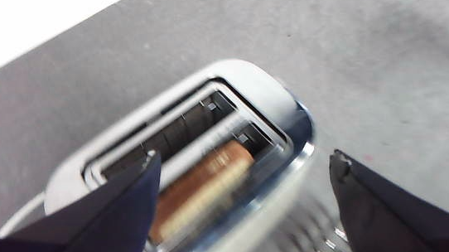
Q1. Compared with the jaws, is the toaster at column 281, row 104 on the left or the right?
A1. Right

Q2. Move the end effector until it points at the bread at column 202, row 187 — how far in each direction, sideways and vertical? I need it in mm.
A2. Left 34 mm / down 105 mm

Q3. How far must I push the gripper forward so the fingertips line up with the toaster at column 281, row 104? I need it in mm.
A3. Approximately 245 mm

Q4. How far in front of the tool tip does the bread at column 202, row 187 sit along the gripper's axis, ignoring sideways offset? I need it in mm.
A4. Approximately 134 mm

